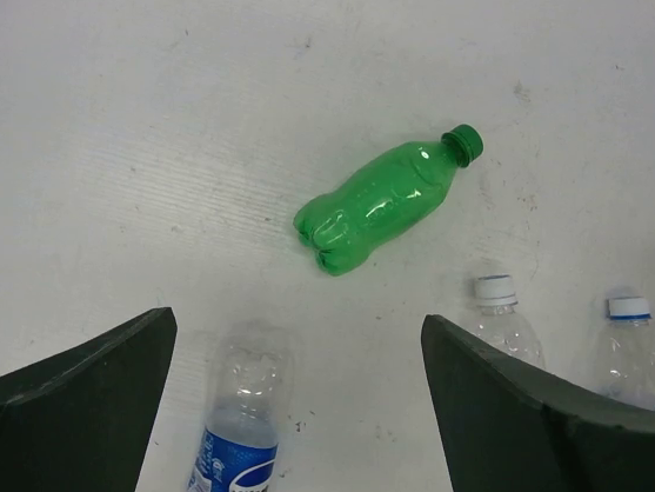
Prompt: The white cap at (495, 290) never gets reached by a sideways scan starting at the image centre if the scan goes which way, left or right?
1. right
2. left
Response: 2.

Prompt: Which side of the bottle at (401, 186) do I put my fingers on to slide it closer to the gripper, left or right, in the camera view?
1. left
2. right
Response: 2.

